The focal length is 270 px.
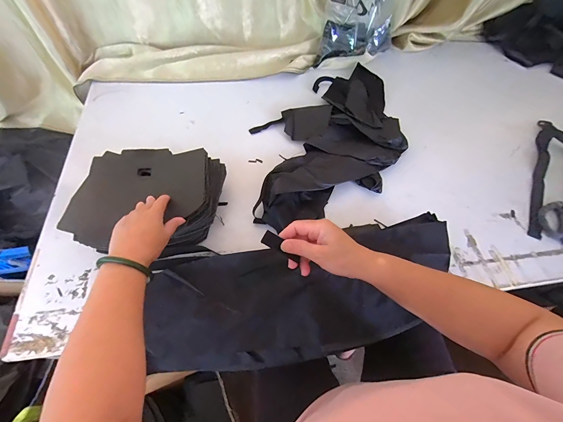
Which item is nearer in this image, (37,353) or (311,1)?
(37,353)

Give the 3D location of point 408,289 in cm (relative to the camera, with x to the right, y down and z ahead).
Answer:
(16.4, 10.3, 35.4)

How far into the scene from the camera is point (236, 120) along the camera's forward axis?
0.731 m

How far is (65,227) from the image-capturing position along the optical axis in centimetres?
46.8

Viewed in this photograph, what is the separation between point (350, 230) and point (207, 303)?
0.308 meters

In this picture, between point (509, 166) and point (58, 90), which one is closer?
point (509, 166)

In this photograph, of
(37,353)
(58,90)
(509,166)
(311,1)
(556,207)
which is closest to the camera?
(37,353)

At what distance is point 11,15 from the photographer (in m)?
0.749

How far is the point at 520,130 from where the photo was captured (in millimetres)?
724

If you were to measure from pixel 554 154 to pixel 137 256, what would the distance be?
94.5 cm

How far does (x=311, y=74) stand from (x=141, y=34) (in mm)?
528

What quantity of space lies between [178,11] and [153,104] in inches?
12.08

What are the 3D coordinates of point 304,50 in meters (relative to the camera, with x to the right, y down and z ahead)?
(0.070, -0.492, 0.851)

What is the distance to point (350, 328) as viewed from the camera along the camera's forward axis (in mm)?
444

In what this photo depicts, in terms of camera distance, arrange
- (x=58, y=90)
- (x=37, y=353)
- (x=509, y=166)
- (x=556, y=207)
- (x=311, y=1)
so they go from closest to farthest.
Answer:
(x=37, y=353) < (x=556, y=207) < (x=509, y=166) < (x=311, y=1) < (x=58, y=90)

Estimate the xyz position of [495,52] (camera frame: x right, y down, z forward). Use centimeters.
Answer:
(71.4, -52.7, 93.2)

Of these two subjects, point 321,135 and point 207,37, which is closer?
point 321,135

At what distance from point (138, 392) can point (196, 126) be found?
24.31 inches

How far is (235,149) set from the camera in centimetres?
69.4

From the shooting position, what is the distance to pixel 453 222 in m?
0.578

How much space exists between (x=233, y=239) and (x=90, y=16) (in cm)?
79.0

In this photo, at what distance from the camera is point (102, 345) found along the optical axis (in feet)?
0.868

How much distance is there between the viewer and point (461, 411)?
0.742 ft
